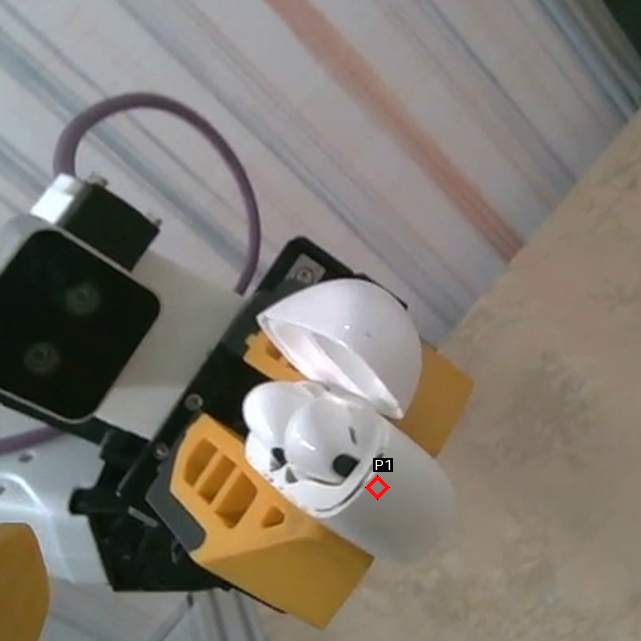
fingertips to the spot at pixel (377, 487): 2 cm.
